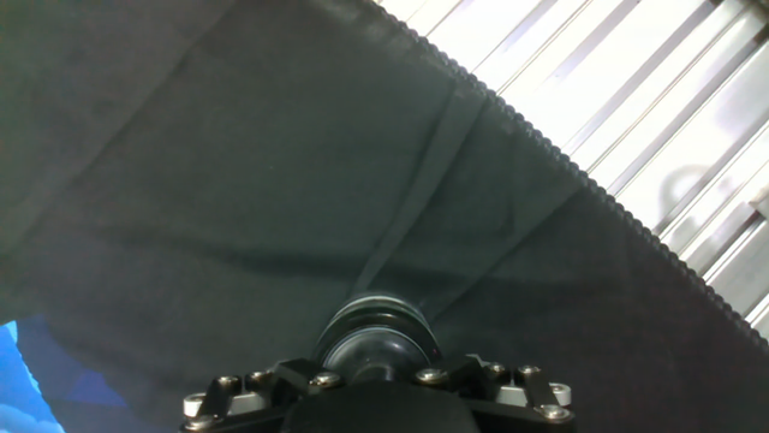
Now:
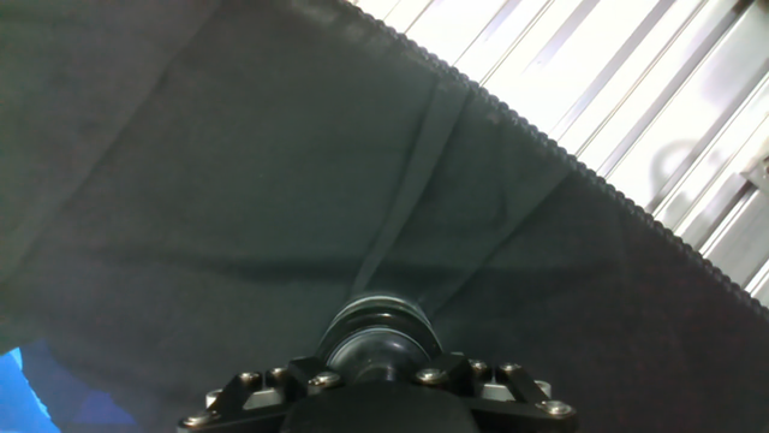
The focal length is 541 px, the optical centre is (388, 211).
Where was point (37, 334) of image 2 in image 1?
[35, 310]
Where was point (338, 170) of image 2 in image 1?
[349, 168]
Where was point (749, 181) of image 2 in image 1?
[757, 211]
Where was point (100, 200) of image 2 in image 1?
[108, 179]
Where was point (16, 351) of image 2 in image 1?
[12, 324]
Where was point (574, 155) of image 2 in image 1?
[586, 172]
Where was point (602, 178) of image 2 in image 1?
[612, 197]
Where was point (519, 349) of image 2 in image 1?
[517, 360]
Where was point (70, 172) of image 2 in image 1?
[80, 150]
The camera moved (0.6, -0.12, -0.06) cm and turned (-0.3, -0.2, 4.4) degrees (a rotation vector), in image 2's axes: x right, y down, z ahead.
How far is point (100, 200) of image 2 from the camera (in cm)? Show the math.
Same point in image 1: (108, 179)
Lens distortion: small
Without the rotation = (108, 179) rotated by (0.3, 0.2, -4.4) degrees = (109, 198)
Parallax in x = 109 - 100 = 9 px, too small to triangulate
Estimated depth ~ 35.4 cm
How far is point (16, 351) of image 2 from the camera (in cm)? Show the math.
Same point in image 1: (12, 324)
Lens distortion: small
Without the rotation = (12, 324) rotated by (0.3, 0.2, -4.4) degrees = (25, 349)
Parallax in x = 25 - 16 = 9 px, too small to triangulate
Estimated depth ~ 35.0 cm
